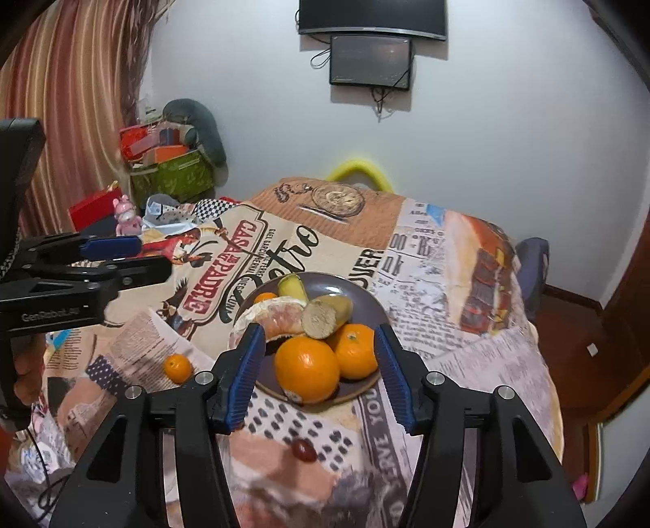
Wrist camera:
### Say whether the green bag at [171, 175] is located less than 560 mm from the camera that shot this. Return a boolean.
False

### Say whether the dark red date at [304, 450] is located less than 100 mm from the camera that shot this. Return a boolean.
False

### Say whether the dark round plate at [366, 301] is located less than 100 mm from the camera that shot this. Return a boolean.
False

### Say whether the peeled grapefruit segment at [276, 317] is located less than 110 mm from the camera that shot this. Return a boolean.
False

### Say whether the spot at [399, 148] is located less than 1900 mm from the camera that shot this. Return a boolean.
True

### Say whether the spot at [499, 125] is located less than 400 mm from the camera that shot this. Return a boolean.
False

